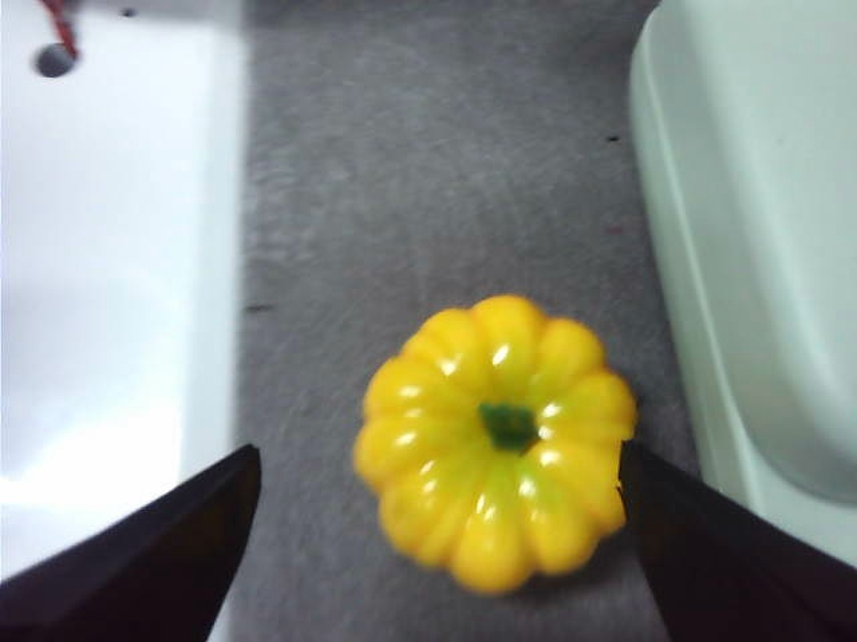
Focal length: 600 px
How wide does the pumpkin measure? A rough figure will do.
Looks like 0.07 meters.
